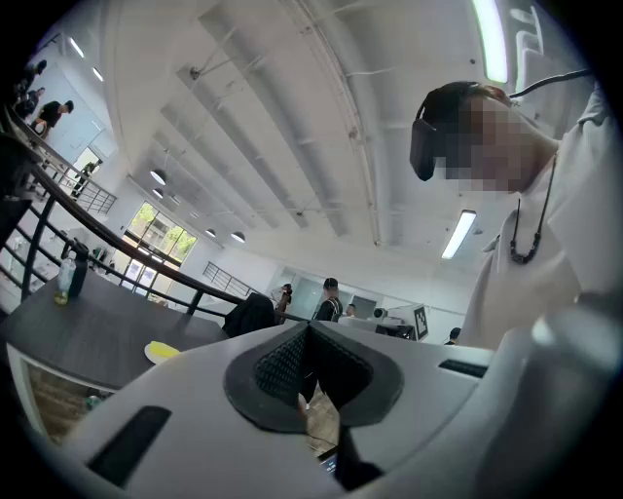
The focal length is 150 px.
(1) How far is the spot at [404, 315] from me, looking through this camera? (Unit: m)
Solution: 0.221
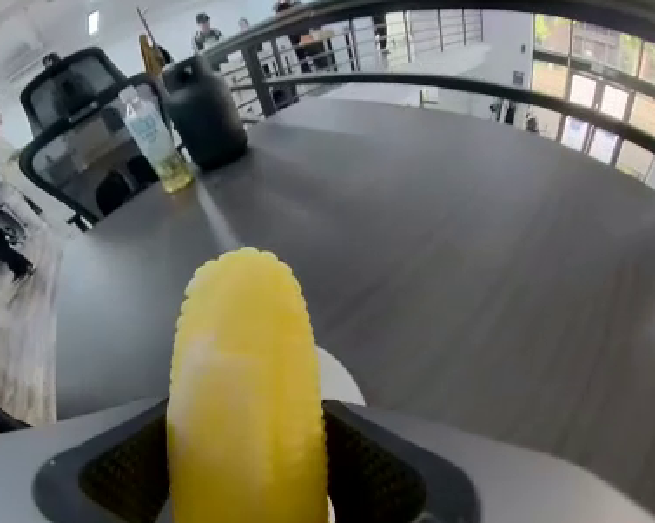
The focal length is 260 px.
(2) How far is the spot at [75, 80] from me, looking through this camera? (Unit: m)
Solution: 0.406
